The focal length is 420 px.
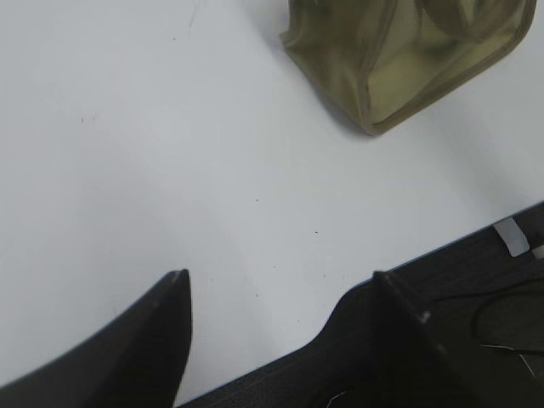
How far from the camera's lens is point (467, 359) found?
0.075m

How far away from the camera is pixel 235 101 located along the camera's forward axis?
390 mm

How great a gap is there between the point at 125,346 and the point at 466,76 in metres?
0.385

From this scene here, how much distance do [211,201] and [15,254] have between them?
151 millimetres

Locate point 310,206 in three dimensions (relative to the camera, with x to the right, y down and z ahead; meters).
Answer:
(0.030, 0.011, 0.343)

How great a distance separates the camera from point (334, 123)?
38.1 cm

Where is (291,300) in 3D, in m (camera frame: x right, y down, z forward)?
(0.013, 0.080, 0.309)

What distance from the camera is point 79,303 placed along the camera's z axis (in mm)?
304

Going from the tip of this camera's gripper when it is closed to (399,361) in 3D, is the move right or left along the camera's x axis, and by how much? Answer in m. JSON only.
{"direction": "right", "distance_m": 0.026}

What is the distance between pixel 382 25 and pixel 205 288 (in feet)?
0.736

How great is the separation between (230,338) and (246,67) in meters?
0.253

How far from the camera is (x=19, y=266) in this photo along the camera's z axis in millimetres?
315

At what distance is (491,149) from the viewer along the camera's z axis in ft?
1.223

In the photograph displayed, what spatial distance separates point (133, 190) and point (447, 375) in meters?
0.313

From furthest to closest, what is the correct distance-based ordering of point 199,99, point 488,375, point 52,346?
point 199,99 > point 52,346 > point 488,375

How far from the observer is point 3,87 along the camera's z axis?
1.281 ft

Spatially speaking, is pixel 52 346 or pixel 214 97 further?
pixel 214 97

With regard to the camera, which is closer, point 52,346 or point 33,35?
point 52,346

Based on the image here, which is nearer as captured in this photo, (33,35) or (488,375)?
(488,375)

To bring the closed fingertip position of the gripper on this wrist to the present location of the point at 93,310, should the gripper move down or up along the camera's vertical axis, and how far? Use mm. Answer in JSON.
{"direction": "down", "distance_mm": 52}

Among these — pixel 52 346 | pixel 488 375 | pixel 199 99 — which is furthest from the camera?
pixel 199 99

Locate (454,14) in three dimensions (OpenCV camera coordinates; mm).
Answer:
(125, -124, 293)

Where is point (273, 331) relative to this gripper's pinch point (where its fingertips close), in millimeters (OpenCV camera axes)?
(-3, 67, 179)

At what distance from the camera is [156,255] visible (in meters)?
0.321

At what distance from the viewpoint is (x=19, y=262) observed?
31.6 centimetres

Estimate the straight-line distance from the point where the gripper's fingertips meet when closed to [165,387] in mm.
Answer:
38

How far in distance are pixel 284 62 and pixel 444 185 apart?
0.627 feet
